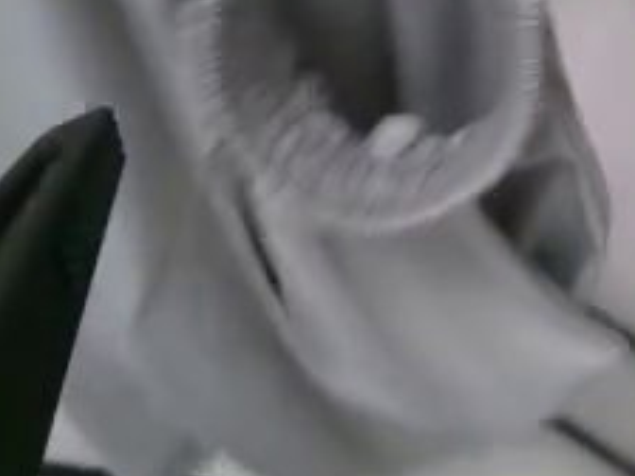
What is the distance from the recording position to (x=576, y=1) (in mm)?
1452

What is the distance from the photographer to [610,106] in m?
1.34

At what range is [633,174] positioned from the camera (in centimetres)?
128.6

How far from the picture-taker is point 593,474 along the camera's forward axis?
1096mm

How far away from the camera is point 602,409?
1127 millimetres
